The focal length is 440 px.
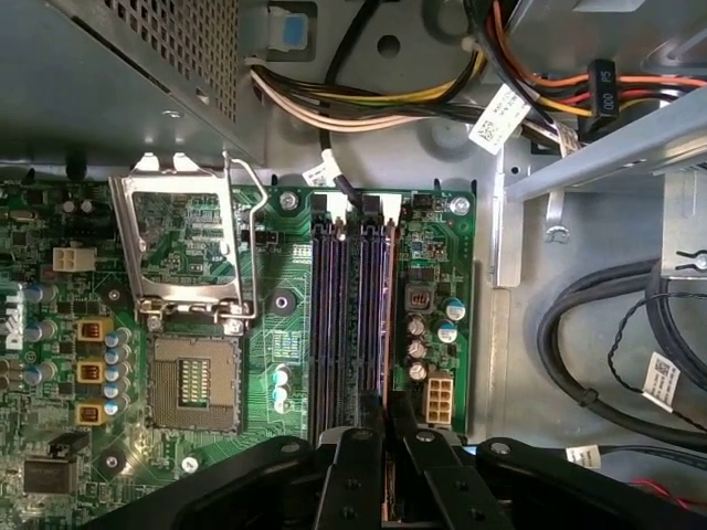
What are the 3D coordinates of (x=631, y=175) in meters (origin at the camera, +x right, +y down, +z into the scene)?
(0.091, -0.031, 0.142)

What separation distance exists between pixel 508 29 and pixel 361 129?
6.8cm

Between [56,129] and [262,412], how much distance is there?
0.132 metres

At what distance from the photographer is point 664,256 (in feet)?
0.456

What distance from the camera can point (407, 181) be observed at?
7.65 inches

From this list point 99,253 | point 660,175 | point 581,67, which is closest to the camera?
point 660,175

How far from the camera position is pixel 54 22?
0.238 feet

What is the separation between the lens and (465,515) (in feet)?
0.250

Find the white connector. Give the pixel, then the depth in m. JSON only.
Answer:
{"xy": [439, 399], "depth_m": 0.176}

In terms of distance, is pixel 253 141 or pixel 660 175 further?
pixel 253 141

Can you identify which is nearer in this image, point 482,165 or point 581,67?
point 581,67

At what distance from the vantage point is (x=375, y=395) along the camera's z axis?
170 mm

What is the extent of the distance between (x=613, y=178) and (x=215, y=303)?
0.524 ft

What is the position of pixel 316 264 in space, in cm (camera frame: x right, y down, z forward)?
(-1.6, -0.2, 18.2)

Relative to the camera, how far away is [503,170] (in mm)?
187

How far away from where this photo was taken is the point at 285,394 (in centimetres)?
18.9

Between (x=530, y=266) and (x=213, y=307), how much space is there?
141 mm

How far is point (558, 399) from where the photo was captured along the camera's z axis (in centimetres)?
20.0
